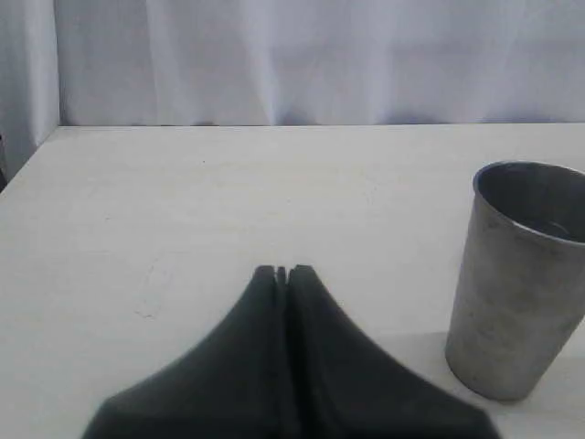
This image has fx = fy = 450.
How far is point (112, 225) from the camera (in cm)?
46.1
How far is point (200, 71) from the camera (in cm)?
64.1
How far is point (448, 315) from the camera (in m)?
0.363
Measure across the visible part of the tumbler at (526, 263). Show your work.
Actual span ≈ 15.7 cm
Edge pixels: (503, 400), (543, 164)
Span in pixels = √((543 - 503)² + (400 - 164)²) = 239 px
